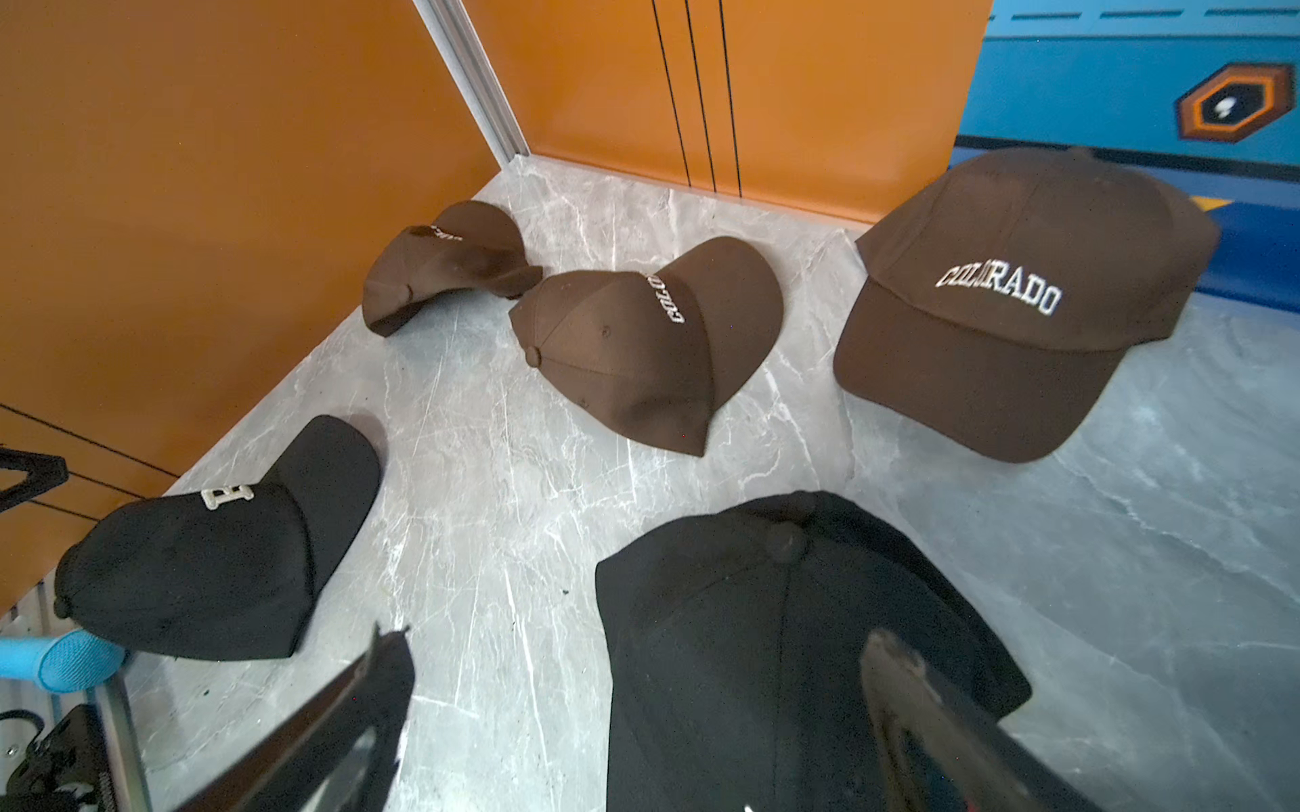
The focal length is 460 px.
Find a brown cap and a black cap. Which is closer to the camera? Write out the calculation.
Brown cap: at (1040, 263), depth ≈ 28.6 cm
Black cap: at (196, 576), depth ≈ 35.8 cm
Comparison: 28.6 < 35.8
Answer: brown cap
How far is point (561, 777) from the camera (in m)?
0.279
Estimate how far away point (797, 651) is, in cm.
15.8
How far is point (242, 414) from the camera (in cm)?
59.5
